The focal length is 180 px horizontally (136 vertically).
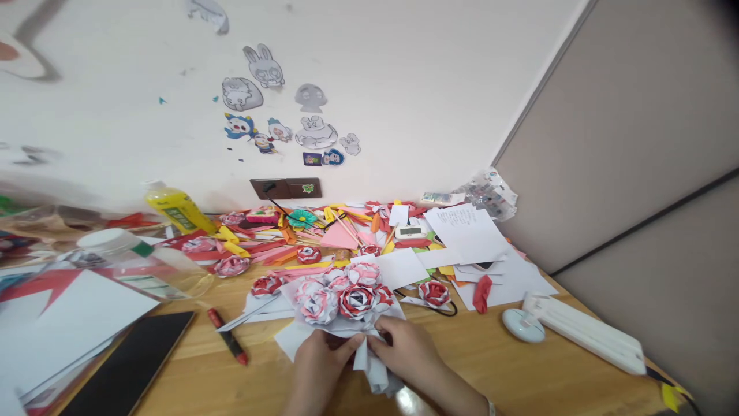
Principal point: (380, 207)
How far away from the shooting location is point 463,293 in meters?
0.375

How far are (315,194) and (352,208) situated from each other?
124 mm

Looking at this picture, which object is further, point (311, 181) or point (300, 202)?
point (300, 202)

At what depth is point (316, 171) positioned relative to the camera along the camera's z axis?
0.495 m

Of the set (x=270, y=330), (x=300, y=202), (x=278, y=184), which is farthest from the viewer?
(x=300, y=202)

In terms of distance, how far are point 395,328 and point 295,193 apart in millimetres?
468

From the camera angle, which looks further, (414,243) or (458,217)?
(458,217)

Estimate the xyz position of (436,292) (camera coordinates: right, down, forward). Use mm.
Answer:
(103, 209, 339)

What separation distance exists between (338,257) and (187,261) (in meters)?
0.278

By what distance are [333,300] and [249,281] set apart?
0.835 feet

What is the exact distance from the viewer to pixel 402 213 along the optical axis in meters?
0.553

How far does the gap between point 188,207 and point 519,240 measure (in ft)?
2.720

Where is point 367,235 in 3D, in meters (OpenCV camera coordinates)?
(-0.036, 0.100, 0.496)

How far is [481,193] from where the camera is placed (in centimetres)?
59.3

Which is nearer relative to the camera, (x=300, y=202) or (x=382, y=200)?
(x=300, y=202)

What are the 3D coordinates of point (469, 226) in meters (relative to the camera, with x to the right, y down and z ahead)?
(0.246, 0.071, 0.508)

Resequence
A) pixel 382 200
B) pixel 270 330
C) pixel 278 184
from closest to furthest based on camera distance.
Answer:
1. pixel 270 330
2. pixel 278 184
3. pixel 382 200

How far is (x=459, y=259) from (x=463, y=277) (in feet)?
0.157

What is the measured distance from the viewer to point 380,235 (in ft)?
1.637

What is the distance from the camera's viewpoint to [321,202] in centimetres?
57.9

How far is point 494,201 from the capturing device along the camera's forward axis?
0.558 metres

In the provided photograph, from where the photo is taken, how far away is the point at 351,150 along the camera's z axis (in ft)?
1.516

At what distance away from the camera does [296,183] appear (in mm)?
504
